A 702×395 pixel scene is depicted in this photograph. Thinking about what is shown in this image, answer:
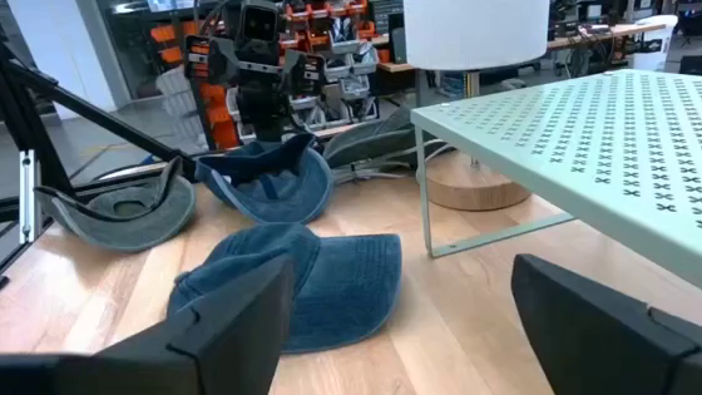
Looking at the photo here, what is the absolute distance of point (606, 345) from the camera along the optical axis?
0.070 meters

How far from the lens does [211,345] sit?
63mm

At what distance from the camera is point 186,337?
2.50 inches

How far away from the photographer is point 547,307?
8.7 cm

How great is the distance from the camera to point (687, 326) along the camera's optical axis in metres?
0.065

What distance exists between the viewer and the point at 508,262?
0.394 meters

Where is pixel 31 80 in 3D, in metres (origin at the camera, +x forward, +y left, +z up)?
(0.660, 0.512, 0.187)

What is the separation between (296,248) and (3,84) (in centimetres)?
57.2

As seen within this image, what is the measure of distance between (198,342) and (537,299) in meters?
0.073

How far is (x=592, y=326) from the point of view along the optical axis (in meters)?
0.073

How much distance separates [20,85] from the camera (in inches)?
25.42

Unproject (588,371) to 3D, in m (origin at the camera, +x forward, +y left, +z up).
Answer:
(0.074, -0.045, -0.033)

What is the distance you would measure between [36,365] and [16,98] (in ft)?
2.614

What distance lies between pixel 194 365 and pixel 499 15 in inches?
17.20

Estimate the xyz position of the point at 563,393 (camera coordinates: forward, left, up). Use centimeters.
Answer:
(8.3, -4.5, -4.1)

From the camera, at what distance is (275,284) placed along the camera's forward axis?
0.090 metres
